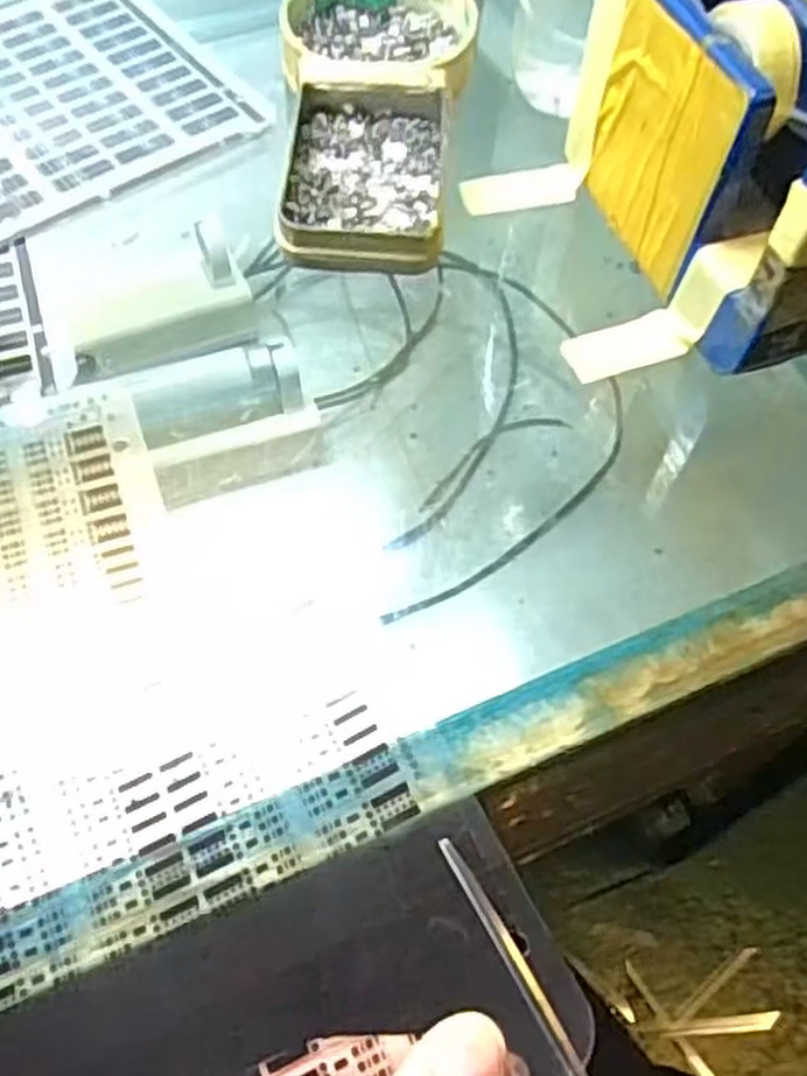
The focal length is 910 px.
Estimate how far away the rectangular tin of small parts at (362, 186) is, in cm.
34.7
